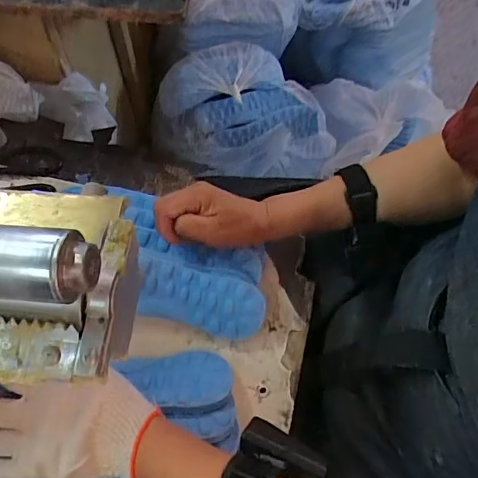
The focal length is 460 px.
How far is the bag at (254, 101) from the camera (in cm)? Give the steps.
Edges: (153, 140), (335, 141)
True size: about 36.4 cm
Apparent size = sqrt((335 - 153)^2 + (141 - 140)^2) = 182 px
Depth = focal length * true size / apparent size = 460 * 36.4 / 182 = 92.0 cm
